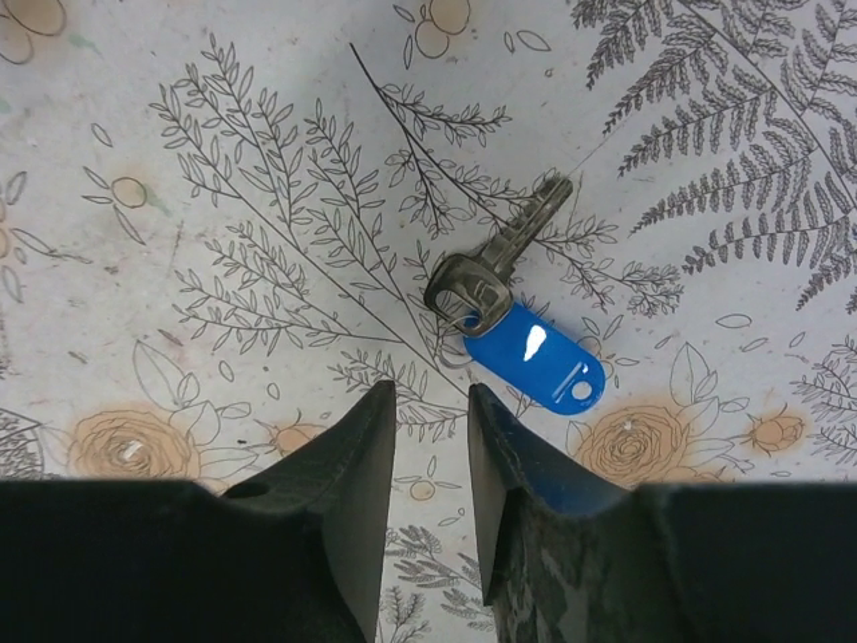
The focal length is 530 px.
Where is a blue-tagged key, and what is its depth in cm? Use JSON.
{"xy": [525, 351], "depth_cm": 16.4}
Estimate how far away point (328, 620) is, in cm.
6.7
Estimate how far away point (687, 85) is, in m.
0.14
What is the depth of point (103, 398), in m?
0.16
